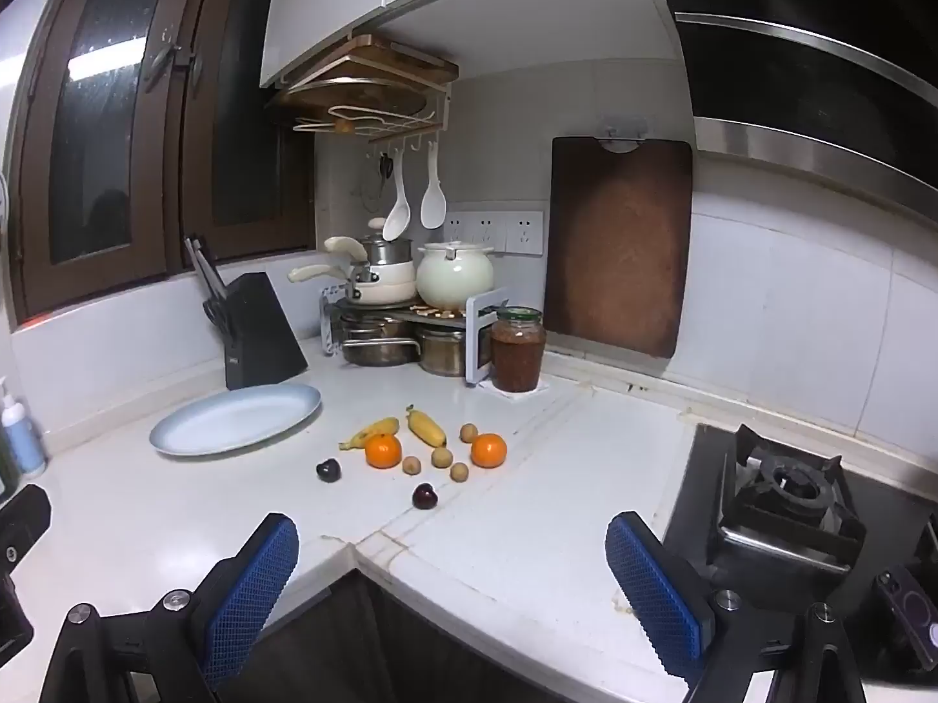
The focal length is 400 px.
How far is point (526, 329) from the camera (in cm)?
68.0
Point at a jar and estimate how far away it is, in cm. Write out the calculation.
Pixel: (518, 335)
Edge pixels: (518, 307), (518, 392)
Size in the image = 392 - 307 = 85 px
Physical size ≈ 15.3 cm
Distance = focal length × physical size / size in the image = 400 × 15.3 / 85 = 72.0 cm
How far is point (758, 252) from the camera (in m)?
0.481
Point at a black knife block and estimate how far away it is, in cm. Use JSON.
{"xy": [260, 346], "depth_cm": 71.6}
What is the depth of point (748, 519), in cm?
33.2
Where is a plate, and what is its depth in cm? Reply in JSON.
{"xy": [235, 419], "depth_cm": 62.1}
